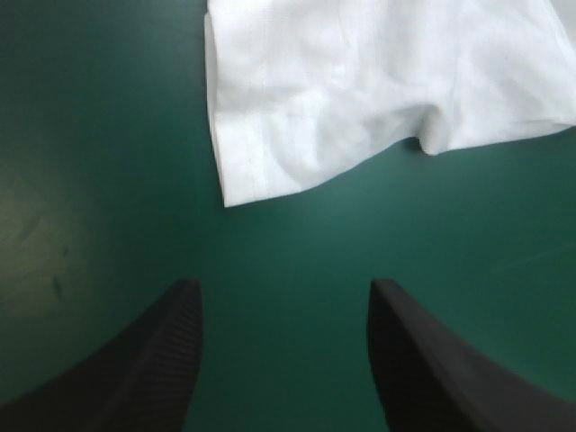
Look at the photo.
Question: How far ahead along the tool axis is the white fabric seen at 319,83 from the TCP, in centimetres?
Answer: 10.2 centimeters.

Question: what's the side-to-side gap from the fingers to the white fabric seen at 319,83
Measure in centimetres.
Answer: Right: 1.5 centimeters.

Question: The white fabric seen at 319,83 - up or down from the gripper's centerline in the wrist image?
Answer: Up.

